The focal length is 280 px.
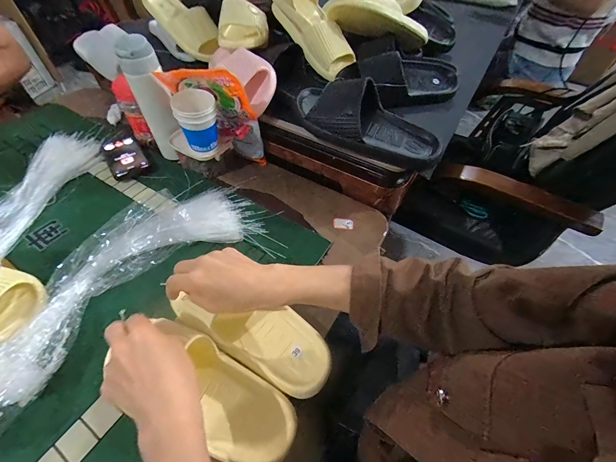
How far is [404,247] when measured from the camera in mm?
1412

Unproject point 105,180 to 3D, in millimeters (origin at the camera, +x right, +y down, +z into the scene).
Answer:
(-428, -106, 597)

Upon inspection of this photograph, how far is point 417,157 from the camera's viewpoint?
0.462 metres

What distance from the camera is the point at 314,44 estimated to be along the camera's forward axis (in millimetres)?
597

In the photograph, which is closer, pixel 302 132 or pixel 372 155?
pixel 372 155

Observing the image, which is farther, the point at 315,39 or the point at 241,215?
the point at 315,39

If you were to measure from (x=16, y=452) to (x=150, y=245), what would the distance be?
0.901 ft

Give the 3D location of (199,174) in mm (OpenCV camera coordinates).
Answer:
(-232, -120, 605)

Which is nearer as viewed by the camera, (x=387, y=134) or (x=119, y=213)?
(x=119, y=213)

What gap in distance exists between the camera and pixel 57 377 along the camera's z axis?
361 mm

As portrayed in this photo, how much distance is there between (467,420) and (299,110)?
1.600ft

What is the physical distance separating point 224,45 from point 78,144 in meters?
0.397

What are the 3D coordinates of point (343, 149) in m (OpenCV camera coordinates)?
(0.065, -0.147, 0.511)

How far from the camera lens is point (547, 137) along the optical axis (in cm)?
74.4

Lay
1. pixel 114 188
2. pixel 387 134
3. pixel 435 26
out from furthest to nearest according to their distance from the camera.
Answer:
1. pixel 435 26
2. pixel 114 188
3. pixel 387 134

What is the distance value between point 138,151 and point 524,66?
4.503ft

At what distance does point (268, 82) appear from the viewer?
0.536 metres

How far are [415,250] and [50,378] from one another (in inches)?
53.12

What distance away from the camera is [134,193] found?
0.588 meters

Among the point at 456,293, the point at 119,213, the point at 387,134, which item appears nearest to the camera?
the point at 456,293

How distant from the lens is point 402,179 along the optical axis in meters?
0.505

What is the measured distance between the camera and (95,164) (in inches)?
24.58

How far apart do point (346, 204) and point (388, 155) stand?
0.420 ft
